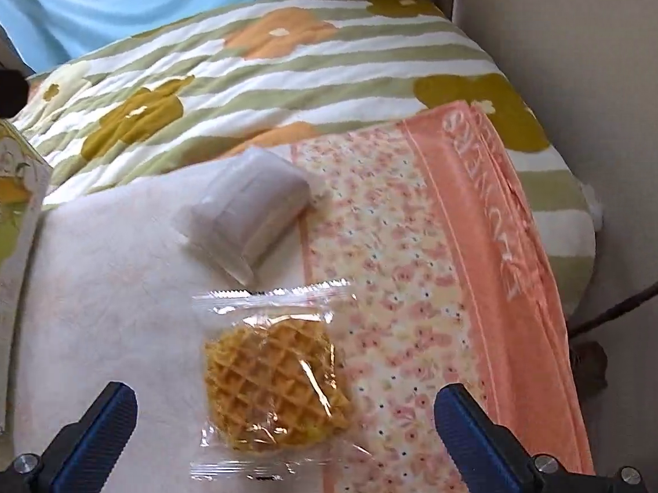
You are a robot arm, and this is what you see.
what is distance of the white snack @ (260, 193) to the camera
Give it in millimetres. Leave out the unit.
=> 245
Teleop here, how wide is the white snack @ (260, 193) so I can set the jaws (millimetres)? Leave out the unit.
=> 65
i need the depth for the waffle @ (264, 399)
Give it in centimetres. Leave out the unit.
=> 18.8
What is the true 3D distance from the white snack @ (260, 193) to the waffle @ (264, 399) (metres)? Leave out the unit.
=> 0.140
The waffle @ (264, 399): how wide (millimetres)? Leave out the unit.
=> 74
